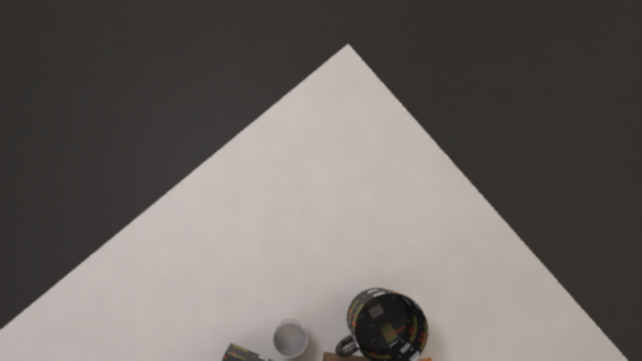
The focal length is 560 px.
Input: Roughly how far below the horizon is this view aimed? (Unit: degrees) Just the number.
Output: 83
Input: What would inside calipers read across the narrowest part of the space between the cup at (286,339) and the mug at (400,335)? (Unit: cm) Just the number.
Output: 4.0
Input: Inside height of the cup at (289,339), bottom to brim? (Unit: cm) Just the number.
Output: 5.8
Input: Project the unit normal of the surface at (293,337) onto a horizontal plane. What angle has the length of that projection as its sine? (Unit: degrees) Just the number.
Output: 0
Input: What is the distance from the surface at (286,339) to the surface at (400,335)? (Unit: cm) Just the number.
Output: 17.1
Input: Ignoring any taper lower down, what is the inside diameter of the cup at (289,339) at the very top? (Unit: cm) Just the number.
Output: 4.5
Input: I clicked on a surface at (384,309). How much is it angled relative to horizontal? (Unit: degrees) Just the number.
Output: 0
